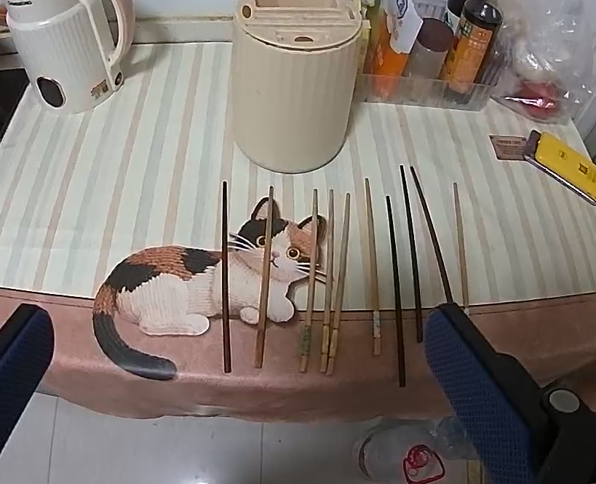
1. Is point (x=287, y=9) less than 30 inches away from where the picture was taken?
yes
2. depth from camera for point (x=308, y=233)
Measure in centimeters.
54.4 centimeters
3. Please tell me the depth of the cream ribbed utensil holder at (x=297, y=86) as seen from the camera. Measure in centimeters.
44.7 centimeters
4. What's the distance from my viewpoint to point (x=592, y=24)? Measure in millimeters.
606 millimeters
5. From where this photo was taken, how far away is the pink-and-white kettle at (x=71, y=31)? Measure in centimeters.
49.1 centimeters
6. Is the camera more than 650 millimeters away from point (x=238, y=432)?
yes
